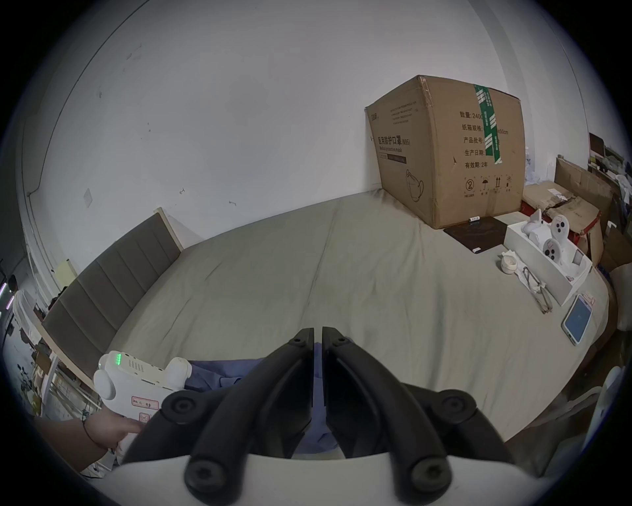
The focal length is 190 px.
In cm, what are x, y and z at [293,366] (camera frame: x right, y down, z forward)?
(-1.0, 5.0, 7.3)

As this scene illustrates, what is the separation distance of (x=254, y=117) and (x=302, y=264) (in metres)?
0.88

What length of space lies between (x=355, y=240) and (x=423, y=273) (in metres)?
0.26

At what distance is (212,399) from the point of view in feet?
0.16

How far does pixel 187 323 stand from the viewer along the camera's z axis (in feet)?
1.56

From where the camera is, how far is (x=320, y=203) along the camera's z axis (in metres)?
1.07

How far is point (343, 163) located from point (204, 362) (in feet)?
3.60

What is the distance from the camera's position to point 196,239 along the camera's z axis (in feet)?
3.97

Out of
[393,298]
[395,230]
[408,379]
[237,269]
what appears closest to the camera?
[408,379]

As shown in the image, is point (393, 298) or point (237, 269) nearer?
point (393, 298)

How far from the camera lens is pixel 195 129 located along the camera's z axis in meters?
0.82

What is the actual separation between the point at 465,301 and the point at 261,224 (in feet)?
3.32

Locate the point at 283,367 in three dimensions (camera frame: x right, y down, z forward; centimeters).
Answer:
(-1.4, 4.9, 7.0)

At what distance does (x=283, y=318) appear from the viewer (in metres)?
0.41

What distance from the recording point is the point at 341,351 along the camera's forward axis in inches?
3.11

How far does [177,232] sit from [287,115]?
1.13 meters

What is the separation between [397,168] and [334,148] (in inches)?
15.60

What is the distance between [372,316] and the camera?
0.35 m

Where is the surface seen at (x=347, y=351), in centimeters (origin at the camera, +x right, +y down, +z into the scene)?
(1.5, 4.6, 7.9)

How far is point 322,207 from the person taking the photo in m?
0.99

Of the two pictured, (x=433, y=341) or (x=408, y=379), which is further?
(x=433, y=341)

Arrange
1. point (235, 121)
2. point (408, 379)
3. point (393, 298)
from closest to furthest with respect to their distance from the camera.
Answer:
1. point (408, 379)
2. point (393, 298)
3. point (235, 121)

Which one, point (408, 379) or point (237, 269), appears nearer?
point (408, 379)
